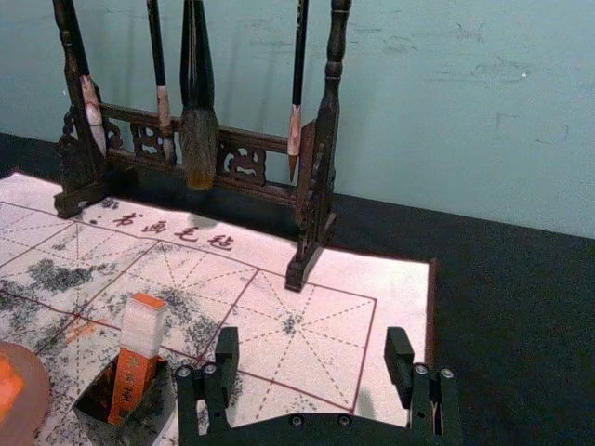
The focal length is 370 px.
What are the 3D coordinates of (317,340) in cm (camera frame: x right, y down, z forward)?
(1.5, 8.1, 25.3)

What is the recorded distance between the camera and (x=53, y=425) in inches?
7.75

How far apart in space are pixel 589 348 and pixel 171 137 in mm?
362

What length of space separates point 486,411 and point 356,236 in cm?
18.7

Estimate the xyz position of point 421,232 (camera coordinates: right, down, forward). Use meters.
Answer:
(0.130, 0.010, 0.376)

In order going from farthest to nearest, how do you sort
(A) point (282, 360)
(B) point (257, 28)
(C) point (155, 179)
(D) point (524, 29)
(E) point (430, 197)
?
1. (C) point (155, 179)
2. (E) point (430, 197)
3. (B) point (257, 28)
4. (D) point (524, 29)
5. (A) point (282, 360)

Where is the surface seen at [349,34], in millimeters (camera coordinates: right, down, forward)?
(53, -187, 360)

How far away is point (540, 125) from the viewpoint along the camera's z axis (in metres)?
0.35

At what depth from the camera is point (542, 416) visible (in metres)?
0.21

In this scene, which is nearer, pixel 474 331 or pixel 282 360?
pixel 282 360

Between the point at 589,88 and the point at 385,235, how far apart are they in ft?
0.74

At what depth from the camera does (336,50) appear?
0.787ft

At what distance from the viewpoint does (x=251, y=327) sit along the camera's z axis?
10.16 inches

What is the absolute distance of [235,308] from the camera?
0.892 ft

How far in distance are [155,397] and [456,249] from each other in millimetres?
288

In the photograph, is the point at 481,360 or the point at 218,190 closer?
the point at 481,360

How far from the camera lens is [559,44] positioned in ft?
1.05

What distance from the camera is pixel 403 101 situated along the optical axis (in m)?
0.38

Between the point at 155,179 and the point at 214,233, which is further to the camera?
the point at 155,179

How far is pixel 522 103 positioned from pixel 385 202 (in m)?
0.17

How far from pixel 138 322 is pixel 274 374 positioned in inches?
3.70

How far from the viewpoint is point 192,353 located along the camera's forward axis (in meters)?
0.24

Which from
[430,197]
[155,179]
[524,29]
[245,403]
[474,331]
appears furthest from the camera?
[155,179]
